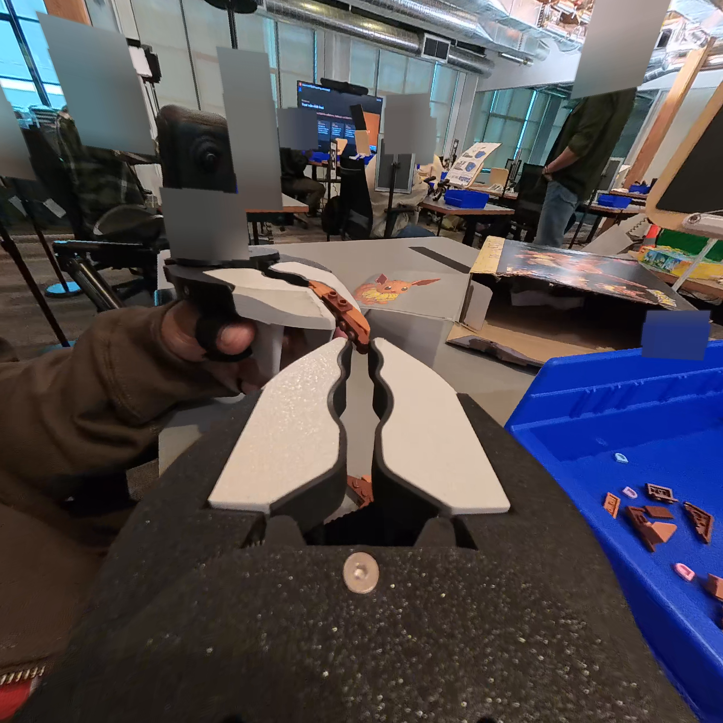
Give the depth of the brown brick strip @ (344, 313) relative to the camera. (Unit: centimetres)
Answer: 14.8 centimetres
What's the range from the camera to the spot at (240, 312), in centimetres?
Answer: 15.9 centimetres
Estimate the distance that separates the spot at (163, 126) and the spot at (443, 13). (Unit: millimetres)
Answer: 6561 millimetres
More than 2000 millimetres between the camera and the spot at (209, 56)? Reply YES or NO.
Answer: YES
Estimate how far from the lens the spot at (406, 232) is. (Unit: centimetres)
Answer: 244.1 centimetres
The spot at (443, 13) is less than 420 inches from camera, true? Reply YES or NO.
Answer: YES
